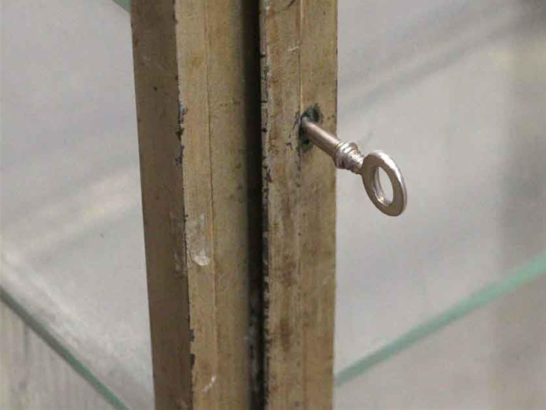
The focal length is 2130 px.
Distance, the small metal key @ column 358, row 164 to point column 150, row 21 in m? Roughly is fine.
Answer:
0.06
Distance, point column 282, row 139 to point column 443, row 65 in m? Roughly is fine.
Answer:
0.12
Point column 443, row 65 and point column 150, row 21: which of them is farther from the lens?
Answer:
point column 443, row 65
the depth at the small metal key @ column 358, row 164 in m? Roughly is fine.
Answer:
0.50
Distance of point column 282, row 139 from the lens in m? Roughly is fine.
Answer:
0.50
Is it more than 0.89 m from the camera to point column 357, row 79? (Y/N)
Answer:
N
